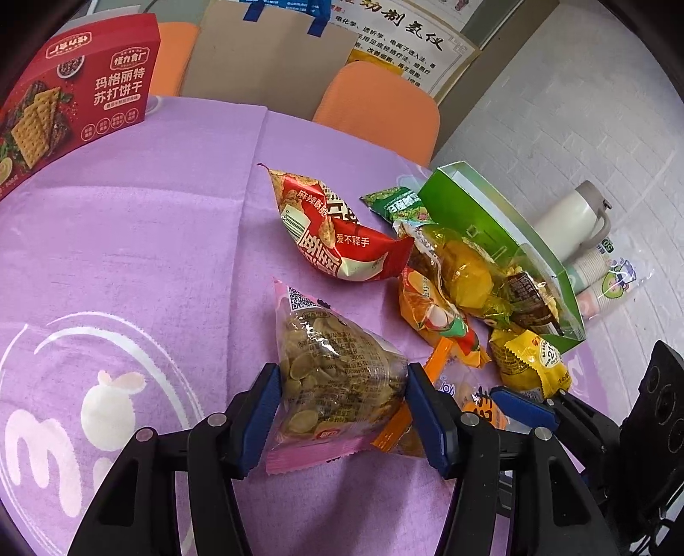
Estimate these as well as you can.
[request] does the camera sit more than 60 centimetres from the small green packet seen at (397, 205)
[reply] No
[request] From the camera, how far is the pink-edged seed packet seen at (337, 367)?
[reply] Roughly 9.9 centimetres
[request] At what distance from the camera does the purple table seen at (128, 239) appear?
[reply] Roughly 12.1 centimetres
[request] What depth would a depth sensor at the camera report for the red chip bag seen at (334, 231)?
[reply] Roughly 13.4 centimetres
[request] I'd like to know which is nearer the camera: point (483, 320) or point (314, 387).
[reply] Point (314, 387)
[request] What's the distance between the red chip bag seen at (334, 231) and point (378, 420)?
[reply] Roughly 9.5 centimetres
